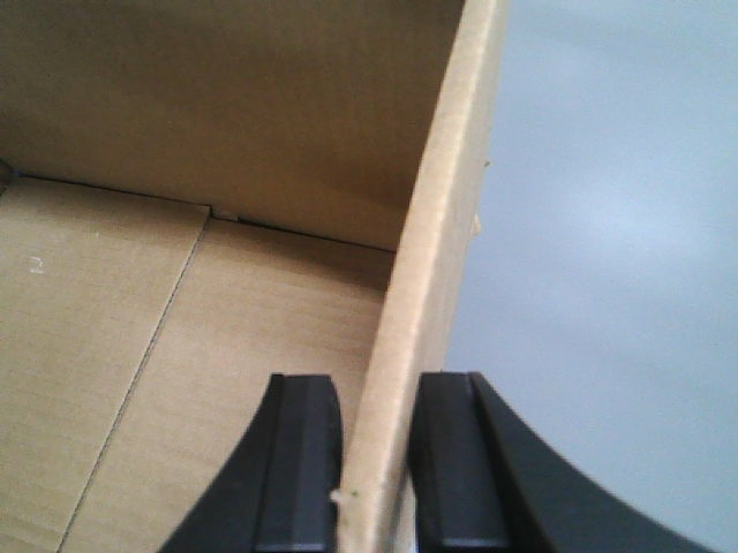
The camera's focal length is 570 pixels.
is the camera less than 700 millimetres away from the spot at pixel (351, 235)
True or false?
True.
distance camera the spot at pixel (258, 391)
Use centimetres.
29.4
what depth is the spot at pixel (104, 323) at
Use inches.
12.6
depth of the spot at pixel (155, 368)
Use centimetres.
30.6
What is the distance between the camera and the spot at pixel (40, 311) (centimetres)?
32.7
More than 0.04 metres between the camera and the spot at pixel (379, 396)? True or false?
True.
